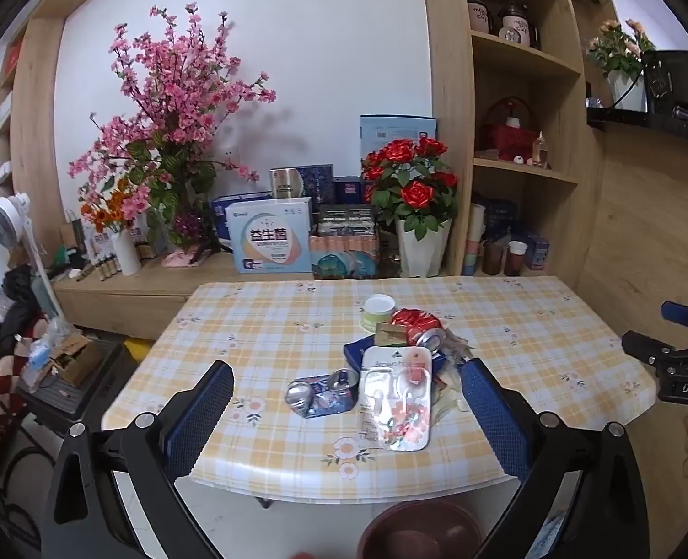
> Of the white-lidded pale green tub near 377,312 and the blue-white box near 268,237, which lies nearer to the camera? Answer in a sentence.
Comparing how far the white-lidded pale green tub near 377,312 and the blue-white box near 268,237 are from the camera, the nearer is the white-lidded pale green tub.
> Depth estimate for the flattened blue-patterned can near 321,390, please. Round it. Answer in a sentence.
From the viewpoint of this photo, the flattened blue-patterned can near 321,390 is 45 centimeters away.
> Q: distance between the white-lidded pale green tub near 377,312 and the flattened blue-patterned can near 321,390? Round it. Answer in a sentence.
distance from the white-lidded pale green tub near 377,312 to the flattened blue-patterned can near 321,390 is roughly 21 centimeters
> Answer this for the image: the point at 120,228 closer to the camera than the table near 552,306?
No.
> Need depth of the point at 370,85 from the camera. Round it. Answer in a sentence.
From where the picture was taken, the point at 370,85 is about 87 centimeters away.
> Need depth of the point at 246,313 from the camera. Round it. Answer in a sentence.
Looking through the camera, the point at 246,313 is about 68 centimeters away.
> What is the distance between the camera and the point at 545,358? Round it. Tell me briefly.
The scene depth at the point at 545,358 is 48 centimeters.
> Depth reading at the point at 440,417? Round it. Answer in a sentence.
Looking through the camera, the point at 440,417 is about 40 centimeters away.
